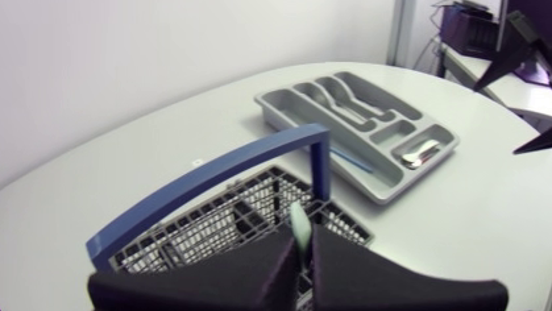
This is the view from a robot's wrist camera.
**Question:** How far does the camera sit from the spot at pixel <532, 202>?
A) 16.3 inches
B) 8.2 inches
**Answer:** A

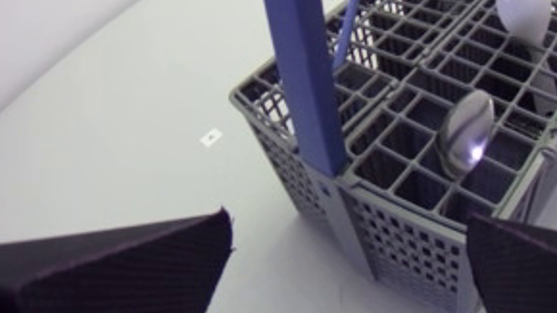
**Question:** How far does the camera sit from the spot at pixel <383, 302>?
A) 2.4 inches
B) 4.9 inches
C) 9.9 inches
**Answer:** C

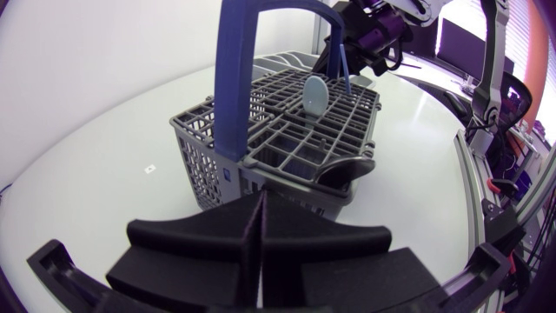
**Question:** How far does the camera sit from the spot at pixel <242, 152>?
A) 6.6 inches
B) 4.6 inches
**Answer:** B

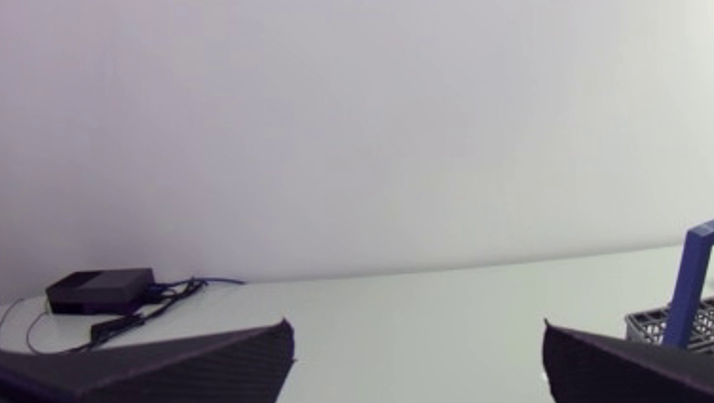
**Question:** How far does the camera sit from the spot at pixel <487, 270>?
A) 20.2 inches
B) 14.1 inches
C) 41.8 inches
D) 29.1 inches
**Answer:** D

